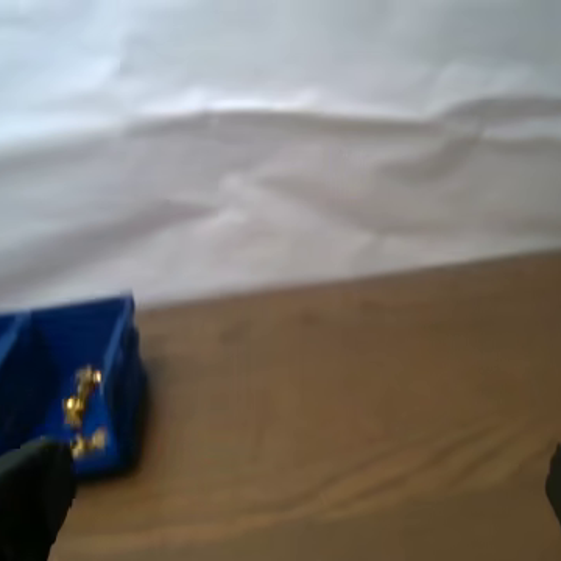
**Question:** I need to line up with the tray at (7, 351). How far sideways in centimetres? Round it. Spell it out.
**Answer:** Left: twenty-six centimetres

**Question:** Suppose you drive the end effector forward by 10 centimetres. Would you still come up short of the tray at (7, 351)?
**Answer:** Yes

